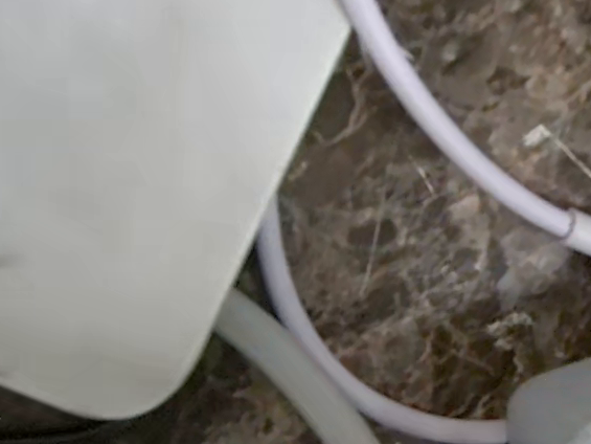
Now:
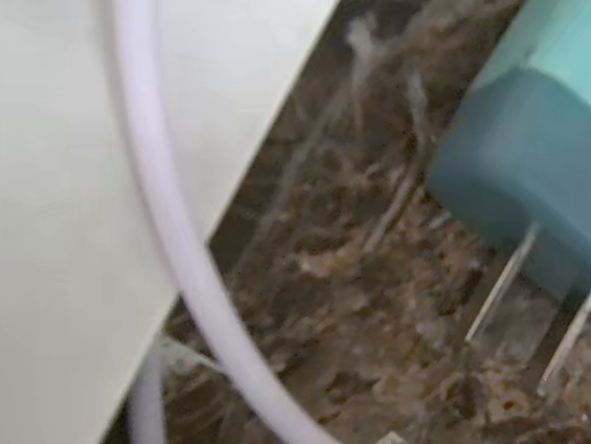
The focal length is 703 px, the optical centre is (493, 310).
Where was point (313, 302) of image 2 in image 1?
[477, 1]
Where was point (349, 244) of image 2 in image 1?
out of view
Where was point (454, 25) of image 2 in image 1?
out of view
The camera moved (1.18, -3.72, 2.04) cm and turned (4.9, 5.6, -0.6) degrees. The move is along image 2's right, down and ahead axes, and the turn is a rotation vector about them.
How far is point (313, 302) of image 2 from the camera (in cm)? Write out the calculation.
In image 1: (477, 1)
Lens distortion: small, but non-square pixels can throw off triangulation
Estimated depth ≈ 10.0 cm
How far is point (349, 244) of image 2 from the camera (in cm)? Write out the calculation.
In image 1: out of view, so can't triangulate
Estimated depth ≈ 10.2 cm
